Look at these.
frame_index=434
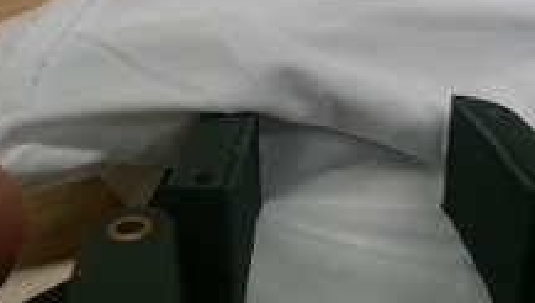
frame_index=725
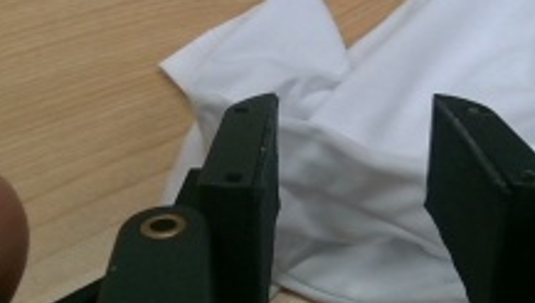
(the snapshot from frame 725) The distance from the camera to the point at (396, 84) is 0.160 m.
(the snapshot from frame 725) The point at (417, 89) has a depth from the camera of 0.160 m.
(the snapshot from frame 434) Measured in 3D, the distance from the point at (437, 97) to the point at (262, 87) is 0.034 m.
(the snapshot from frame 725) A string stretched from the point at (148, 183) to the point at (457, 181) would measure 0.090 m.
